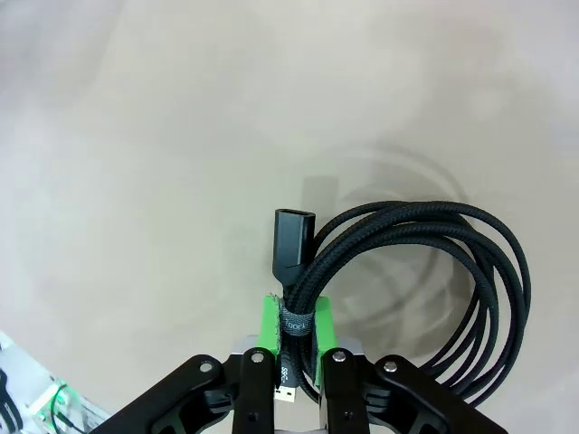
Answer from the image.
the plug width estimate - 1.6 cm
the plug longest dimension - 3.4 cm
